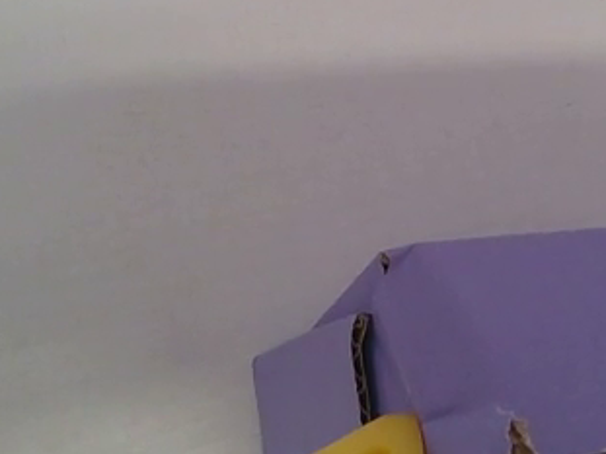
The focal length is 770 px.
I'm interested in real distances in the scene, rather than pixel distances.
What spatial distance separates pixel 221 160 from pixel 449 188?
0.208 feet

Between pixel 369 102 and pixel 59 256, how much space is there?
0.09 meters

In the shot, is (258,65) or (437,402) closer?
(437,402)

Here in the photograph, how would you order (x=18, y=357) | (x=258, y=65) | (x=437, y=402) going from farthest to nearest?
(x=258, y=65)
(x=18, y=357)
(x=437, y=402)

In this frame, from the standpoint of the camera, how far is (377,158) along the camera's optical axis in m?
0.21

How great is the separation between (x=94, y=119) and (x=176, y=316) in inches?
2.10

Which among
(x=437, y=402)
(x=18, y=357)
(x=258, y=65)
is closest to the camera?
(x=437, y=402)

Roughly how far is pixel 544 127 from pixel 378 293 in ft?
0.44

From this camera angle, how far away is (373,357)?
0.11 meters

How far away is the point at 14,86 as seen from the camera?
19.7 centimetres

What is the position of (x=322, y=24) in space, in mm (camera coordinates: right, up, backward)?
(6, 57, -215)

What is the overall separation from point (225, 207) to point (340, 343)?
0.280ft

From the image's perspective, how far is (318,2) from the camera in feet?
0.71

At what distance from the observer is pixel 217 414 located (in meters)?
0.19

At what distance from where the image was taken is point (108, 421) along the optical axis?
0.621 feet

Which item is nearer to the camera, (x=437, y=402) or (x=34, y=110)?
(x=437, y=402)

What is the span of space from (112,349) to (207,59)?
0.254 feet

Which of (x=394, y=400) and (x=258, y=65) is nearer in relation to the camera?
(x=394, y=400)

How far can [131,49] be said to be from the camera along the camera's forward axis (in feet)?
0.67

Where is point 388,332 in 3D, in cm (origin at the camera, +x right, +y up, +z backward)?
(1.2, -1.4, -10.5)

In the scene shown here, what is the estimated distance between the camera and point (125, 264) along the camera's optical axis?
196 millimetres

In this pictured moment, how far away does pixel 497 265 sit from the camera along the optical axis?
0.10m

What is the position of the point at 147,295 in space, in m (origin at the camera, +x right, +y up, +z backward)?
(-0.037, -0.016, -0.195)
